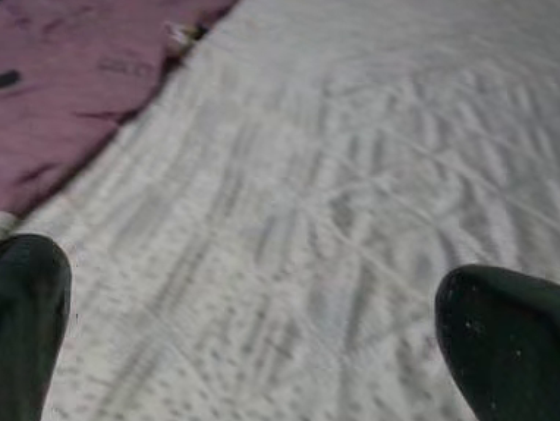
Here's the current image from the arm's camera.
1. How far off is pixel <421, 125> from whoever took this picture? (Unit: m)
About 0.766 metres
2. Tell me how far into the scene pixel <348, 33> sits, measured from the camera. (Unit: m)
About 1.033 metres
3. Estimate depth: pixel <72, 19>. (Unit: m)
About 0.988 metres
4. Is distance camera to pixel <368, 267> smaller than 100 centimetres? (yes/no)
Yes
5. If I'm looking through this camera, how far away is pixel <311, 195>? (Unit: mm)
About 627 millimetres
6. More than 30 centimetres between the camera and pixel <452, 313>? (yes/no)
No
